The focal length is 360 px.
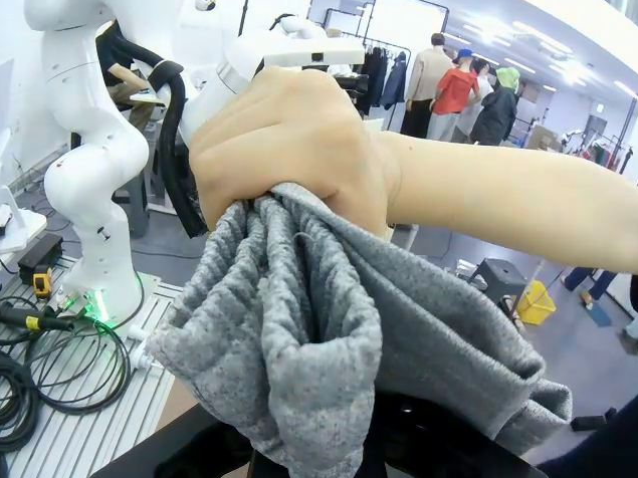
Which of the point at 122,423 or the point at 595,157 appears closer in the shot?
the point at 122,423

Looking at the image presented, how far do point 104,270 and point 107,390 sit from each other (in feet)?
0.784

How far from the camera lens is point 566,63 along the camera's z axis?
4300 mm

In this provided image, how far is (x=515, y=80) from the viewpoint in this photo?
313.6 centimetres

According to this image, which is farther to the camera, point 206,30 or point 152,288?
point 206,30

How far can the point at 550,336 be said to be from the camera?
2150mm

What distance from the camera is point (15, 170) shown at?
210.3cm

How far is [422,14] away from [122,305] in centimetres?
434.4

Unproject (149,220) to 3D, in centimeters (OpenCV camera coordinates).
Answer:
(-124.8, -14.2, 248.8)

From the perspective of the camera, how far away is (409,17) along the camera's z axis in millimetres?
3668

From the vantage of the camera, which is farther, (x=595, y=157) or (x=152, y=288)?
(x=595, y=157)

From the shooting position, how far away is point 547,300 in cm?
223.2

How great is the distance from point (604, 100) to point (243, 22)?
5.312m

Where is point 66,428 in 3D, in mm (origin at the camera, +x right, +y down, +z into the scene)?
(-451, 334, 474)

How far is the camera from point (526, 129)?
504.3 cm

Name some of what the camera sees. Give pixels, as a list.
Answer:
- gathered waistband (299, 329)

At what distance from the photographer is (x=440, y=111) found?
11.722 feet

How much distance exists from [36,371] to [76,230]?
0.300 m
